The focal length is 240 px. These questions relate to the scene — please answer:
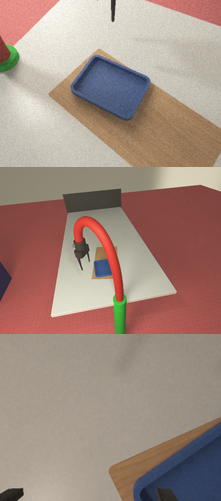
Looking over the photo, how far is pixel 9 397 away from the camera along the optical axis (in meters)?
0.289

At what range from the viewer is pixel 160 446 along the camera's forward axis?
28.3 cm

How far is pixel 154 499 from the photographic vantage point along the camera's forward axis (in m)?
0.285

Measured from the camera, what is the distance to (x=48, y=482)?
11.59 inches

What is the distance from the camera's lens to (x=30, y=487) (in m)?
0.296

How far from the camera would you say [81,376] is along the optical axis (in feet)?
0.927
